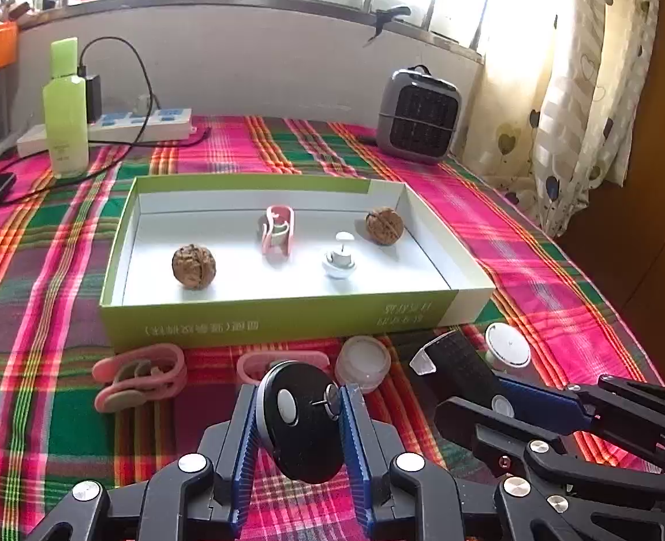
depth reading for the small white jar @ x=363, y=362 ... 6.9 in.
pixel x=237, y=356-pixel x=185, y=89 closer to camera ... Pixel x=237, y=356.
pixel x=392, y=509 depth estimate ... 2.5 in.
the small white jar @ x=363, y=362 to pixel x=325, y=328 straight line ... 1.3 in.
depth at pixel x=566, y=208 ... 33.3 in.
